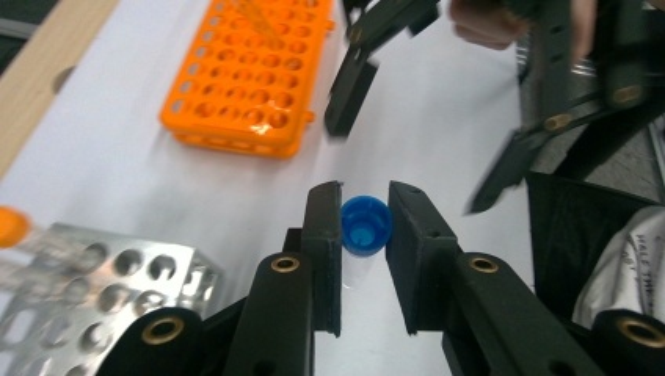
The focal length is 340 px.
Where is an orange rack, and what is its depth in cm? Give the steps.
Location: (234, 110)
Endpoints: (185, 56), (313, 84)
Apparent size = sqrt((313 - 185)**2 + (84 - 56)**2) = 131 px
Physical size ~ 12.7 cm
Distance from the camera = focal length * physical size / apparent size = 340 * 12.7 / 131 = 33.0 cm
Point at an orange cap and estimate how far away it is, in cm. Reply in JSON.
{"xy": [19, 221], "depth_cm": 18.0}
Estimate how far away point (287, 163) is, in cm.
33.7
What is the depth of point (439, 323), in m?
0.079
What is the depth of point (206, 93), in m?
0.316
